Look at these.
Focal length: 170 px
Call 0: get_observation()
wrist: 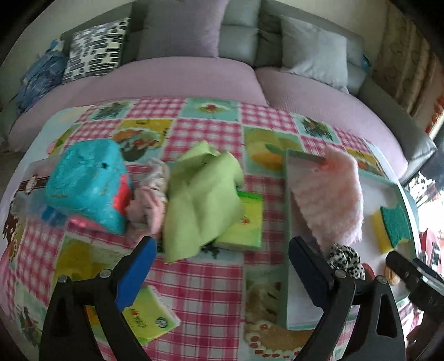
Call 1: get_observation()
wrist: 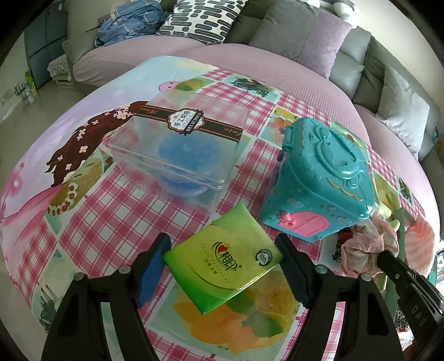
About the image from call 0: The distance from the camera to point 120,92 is 38.4cm.
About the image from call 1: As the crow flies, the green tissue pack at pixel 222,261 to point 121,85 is 35.5cm.
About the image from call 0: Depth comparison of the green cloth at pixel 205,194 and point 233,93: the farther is point 233,93.
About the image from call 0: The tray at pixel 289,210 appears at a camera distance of 17.4cm.
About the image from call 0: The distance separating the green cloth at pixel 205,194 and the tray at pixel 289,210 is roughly 9.2cm.
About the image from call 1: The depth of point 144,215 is 14.6cm.
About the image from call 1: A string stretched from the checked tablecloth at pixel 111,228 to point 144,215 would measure 3.6cm.
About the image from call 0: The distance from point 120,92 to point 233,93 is 33.8cm.
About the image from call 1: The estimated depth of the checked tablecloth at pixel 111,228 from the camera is 13.2cm.
